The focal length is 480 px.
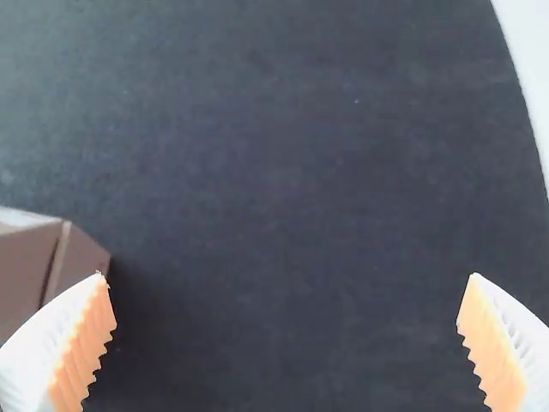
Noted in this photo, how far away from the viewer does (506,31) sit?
0.463m

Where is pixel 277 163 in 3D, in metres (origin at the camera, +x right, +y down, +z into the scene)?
(-0.003, -0.043, 0.389)

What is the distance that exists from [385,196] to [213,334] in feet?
0.578

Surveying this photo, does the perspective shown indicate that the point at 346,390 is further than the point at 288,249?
No

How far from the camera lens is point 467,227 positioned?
372 mm

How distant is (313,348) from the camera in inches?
13.31

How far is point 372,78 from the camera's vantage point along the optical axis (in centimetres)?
42.2

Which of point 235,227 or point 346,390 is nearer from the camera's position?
point 346,390

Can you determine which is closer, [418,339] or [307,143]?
[418,339]

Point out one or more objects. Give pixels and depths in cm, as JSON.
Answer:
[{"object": "box", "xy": [39, 267], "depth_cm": 25.3}]

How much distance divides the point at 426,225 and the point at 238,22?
0.272 metres

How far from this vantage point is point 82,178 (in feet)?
1.258

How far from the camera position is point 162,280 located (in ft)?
1.163

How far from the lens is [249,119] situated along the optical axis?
40.4 centimetres

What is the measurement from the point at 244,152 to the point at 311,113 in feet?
0.227

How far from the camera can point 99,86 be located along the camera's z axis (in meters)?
0.418

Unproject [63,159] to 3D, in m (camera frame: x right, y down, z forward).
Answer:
(-0.200, -0.053, 0.390)

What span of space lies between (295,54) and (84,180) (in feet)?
0.751
